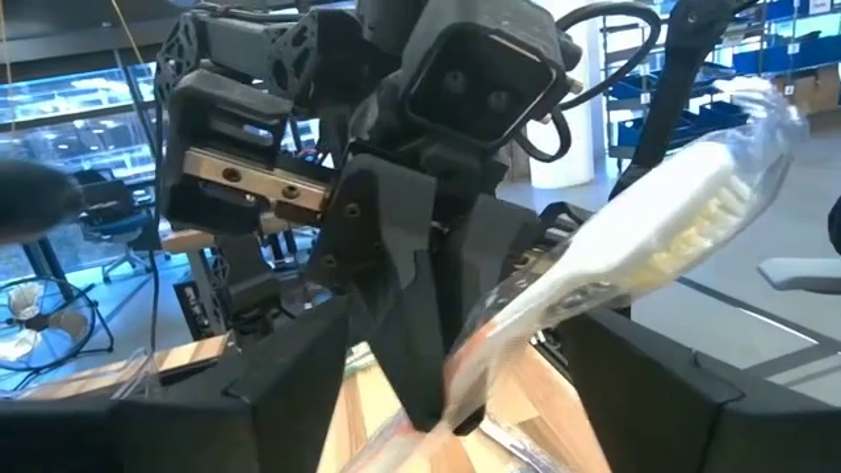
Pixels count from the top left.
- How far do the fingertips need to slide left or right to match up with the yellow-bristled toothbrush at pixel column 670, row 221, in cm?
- Should be 3.6 cm to the right.
